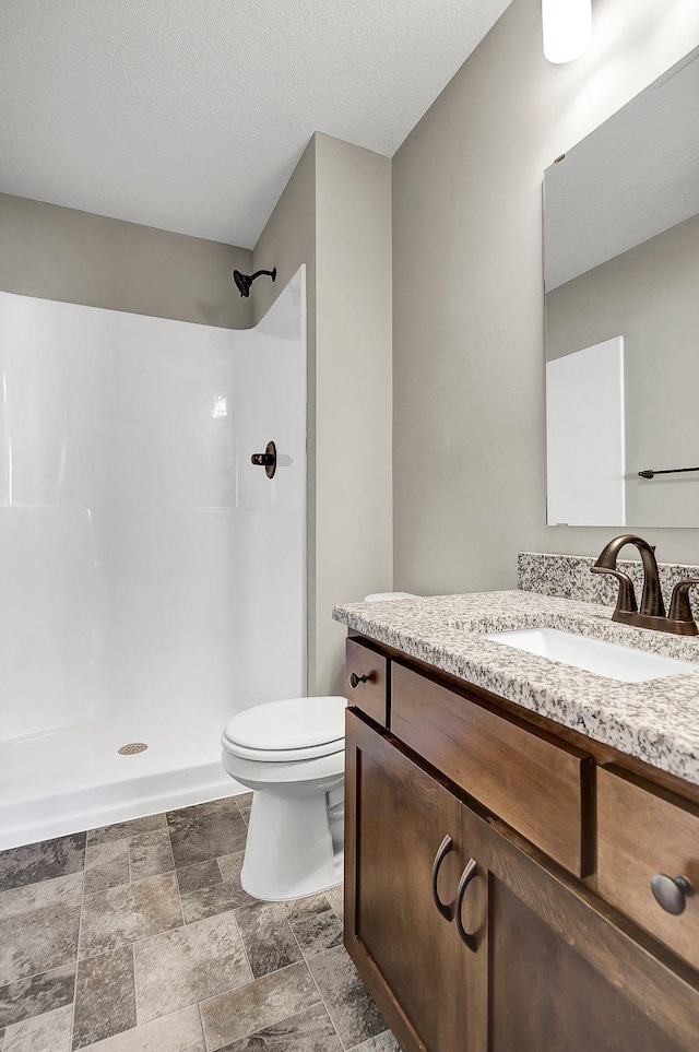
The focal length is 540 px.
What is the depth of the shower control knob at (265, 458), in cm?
240.2
